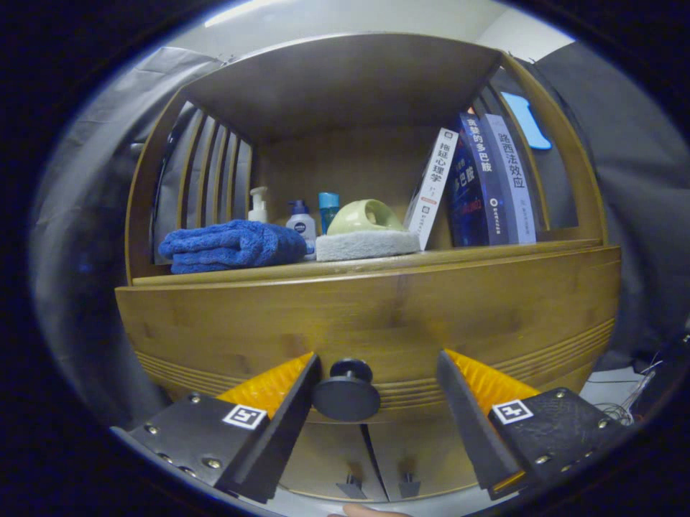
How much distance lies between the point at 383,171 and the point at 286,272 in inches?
17.45

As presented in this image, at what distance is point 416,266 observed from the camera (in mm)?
144

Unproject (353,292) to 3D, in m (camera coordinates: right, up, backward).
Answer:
(0.005, -0.024, -0.141)

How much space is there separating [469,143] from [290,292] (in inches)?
14.05

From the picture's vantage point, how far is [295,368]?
123 millimetres

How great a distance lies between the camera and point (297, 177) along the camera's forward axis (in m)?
0.534

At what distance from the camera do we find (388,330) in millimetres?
139

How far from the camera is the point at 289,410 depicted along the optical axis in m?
0.080

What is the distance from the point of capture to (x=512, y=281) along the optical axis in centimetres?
13.0

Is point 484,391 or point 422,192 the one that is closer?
point 484,391

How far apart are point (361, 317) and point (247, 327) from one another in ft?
0.264

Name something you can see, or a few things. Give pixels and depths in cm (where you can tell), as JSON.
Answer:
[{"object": "tabletop", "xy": [489, 253]}, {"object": "handled scrubbing sponge", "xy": [366, 238], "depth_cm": 17.0}, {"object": "folded blue towel", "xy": [231, 245], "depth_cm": 23.4}, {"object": "drawer", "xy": [374, 317], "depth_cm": 13.9}]

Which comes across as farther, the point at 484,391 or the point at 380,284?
the point at 380,284

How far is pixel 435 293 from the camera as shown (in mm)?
135

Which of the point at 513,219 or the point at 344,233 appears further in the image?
the point at 513,219

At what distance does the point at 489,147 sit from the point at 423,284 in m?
0.312

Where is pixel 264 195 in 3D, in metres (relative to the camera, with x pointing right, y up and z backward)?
(-0.179, 0.156, -0.475)

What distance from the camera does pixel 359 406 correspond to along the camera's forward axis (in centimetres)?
10.7
